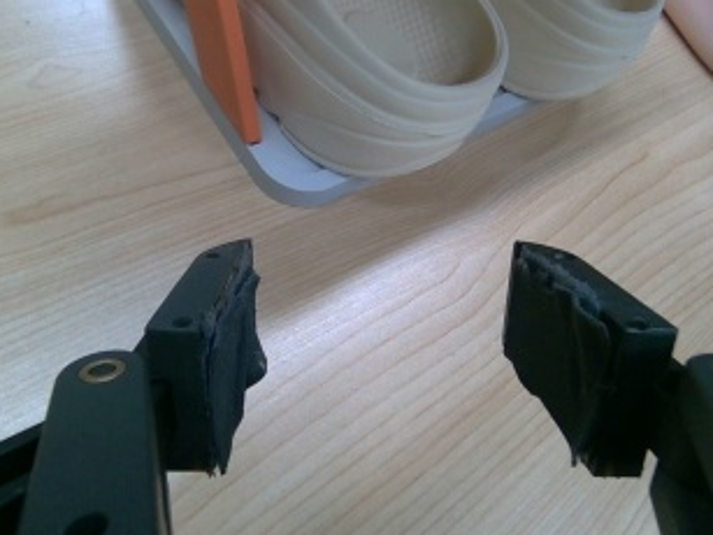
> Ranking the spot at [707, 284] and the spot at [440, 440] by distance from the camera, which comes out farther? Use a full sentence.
Of the pair the spot at [707, 284] and the spot at [440, 440], the one farther out is the spot at [707, 284].
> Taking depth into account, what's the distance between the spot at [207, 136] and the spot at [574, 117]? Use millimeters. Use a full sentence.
Measured point to point, the spot at [207, 136] and the spot at [574, 117] are 206 mm apart.
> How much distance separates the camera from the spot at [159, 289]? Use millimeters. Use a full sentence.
As far as I can tell, the spot at [159, 289] is 177 mm from the camera.
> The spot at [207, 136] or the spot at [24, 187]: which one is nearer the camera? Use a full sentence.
Depth-wise, of the spot at [207, 136] and the spot at [24, 187], the nearer is the spot at [24, 187].
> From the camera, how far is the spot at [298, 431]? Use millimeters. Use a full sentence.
The estimated depth of the spot at [298, 431] from the camera is 171 mm.
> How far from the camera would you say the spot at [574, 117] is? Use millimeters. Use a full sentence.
Relative to the camera, the spot at [574, 117] sits at a depth of 292 mm.
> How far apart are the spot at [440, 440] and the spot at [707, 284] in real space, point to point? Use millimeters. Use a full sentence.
The Euclidean distance from the spot at [440, 440] to the spot at [707, 284] measures 176 mm.
